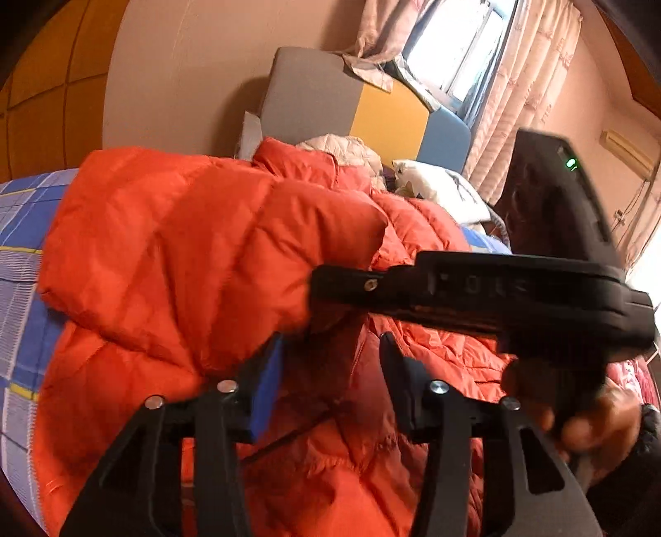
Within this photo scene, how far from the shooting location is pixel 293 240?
0.369 feet

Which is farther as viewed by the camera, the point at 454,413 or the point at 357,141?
the point at 357,141

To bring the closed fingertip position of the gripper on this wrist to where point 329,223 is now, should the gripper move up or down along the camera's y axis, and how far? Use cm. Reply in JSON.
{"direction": "up", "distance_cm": 6.0}

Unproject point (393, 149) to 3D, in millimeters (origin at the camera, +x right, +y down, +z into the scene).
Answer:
(298, -611, 1064)

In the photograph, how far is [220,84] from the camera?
0.90 meters

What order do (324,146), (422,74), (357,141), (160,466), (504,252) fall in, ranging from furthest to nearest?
(422,74) → (357,141) → (324,146) → (504,252) → (160,466)

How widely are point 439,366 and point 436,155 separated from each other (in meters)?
1.31

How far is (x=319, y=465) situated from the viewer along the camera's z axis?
0.332ft

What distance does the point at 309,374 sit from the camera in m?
0.13

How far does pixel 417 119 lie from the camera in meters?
1.02

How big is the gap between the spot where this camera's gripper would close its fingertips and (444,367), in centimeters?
10.8

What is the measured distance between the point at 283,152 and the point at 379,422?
0.36m

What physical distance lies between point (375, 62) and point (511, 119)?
3.410 feet

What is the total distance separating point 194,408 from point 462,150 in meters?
1.61

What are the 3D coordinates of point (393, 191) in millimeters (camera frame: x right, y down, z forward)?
(261, -362, 988)

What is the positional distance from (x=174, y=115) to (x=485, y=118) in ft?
5.76

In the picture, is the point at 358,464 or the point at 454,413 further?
the point at 358,464

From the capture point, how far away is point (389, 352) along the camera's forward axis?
105mm

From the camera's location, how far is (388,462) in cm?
10.7

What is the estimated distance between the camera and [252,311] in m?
0.10

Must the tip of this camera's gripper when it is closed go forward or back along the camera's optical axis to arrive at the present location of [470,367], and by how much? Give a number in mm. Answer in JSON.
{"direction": "forward", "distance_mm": 61}

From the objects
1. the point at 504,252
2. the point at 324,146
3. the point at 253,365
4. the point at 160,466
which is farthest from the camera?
the point at 324,146

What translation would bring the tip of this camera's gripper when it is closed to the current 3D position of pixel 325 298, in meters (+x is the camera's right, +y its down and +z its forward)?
(-0.002, -0.027, -0.021)

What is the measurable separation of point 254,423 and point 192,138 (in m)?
1.44

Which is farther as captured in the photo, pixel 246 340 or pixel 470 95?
pixel 470 95

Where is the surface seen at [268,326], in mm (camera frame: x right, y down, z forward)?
(-26, 20, 106)

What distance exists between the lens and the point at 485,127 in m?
1.14
